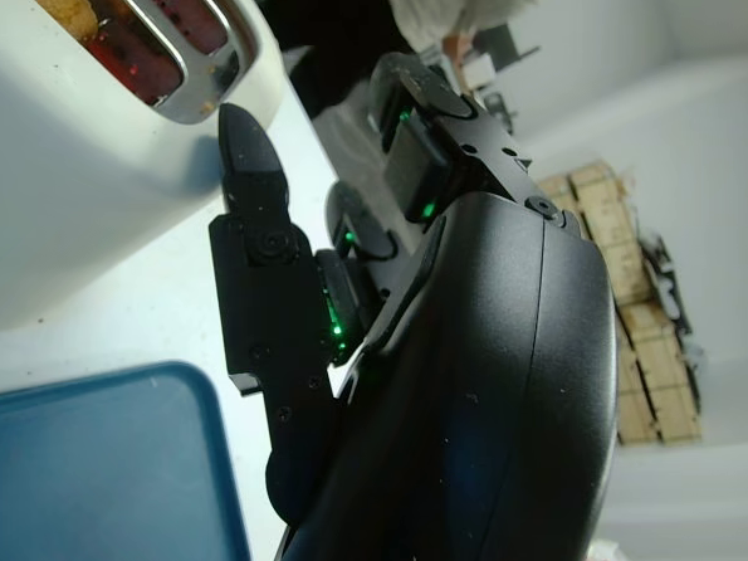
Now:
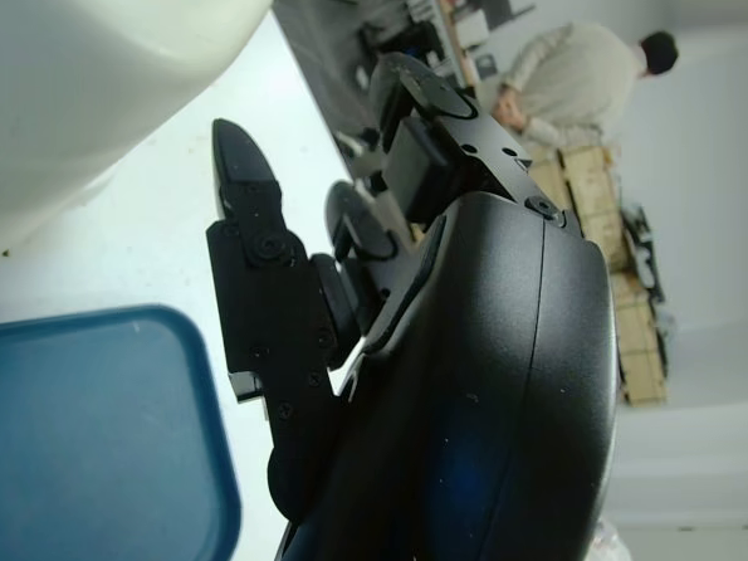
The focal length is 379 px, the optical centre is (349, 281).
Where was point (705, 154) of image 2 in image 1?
[722, 182]
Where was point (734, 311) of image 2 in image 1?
out of view
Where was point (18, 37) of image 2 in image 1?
[65, 183]
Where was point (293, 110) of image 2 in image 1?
[305, 165]
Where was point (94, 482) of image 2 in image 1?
[112, 536]
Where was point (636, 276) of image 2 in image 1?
[660, 306]
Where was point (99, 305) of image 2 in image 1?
[122, 363]
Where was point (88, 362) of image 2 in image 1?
[110, 419]
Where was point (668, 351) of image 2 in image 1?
[699, 385]
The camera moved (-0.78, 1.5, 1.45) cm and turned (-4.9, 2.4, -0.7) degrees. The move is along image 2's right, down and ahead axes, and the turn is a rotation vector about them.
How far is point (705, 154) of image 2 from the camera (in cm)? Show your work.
In image 1: (722, 182)
Lens distortion: too large to triangulate
Depth by eye ~ 263.0 cm
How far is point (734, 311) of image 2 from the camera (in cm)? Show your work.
In image 1: out of view, so can't triangulate
Depth by eye ~ 273.3 cm
